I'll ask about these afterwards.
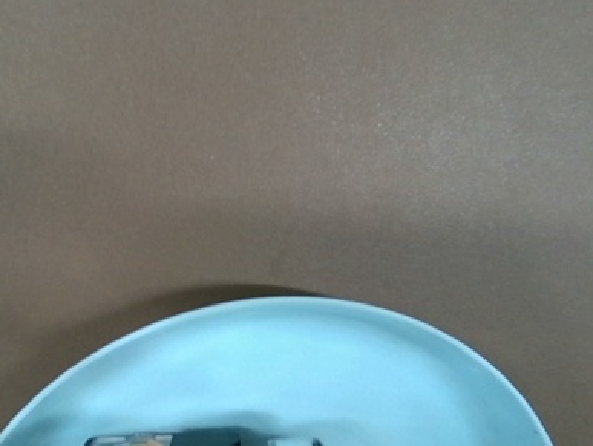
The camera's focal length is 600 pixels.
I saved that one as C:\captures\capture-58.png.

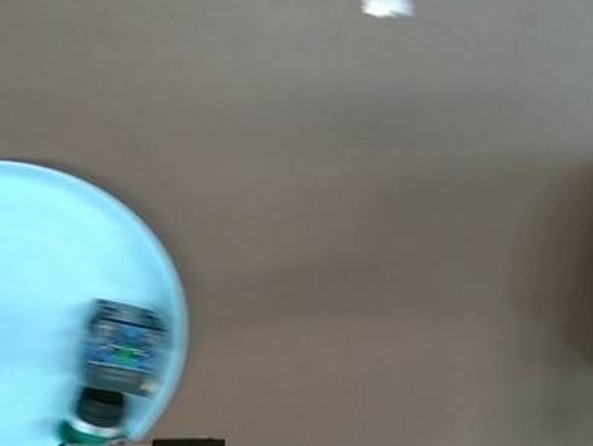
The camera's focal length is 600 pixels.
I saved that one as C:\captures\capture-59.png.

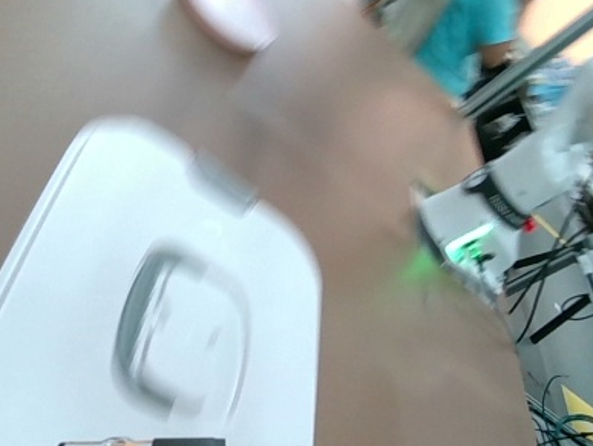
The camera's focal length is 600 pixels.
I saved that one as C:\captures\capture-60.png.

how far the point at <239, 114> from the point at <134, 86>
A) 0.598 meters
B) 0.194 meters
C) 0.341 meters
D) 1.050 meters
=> B
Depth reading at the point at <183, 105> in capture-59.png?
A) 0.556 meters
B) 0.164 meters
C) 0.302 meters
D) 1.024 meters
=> C
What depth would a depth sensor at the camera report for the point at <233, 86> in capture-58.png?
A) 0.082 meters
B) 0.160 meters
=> B
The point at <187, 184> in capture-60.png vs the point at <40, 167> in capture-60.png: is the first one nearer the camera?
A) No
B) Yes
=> B
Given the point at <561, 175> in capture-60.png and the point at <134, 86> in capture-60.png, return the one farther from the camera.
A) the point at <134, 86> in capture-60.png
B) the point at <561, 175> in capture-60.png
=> B
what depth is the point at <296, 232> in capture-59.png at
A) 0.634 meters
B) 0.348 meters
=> B
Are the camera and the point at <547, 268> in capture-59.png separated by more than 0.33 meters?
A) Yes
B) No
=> A
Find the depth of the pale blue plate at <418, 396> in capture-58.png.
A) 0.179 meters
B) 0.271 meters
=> A
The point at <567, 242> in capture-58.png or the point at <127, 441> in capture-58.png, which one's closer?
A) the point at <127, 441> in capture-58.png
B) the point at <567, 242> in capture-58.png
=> A
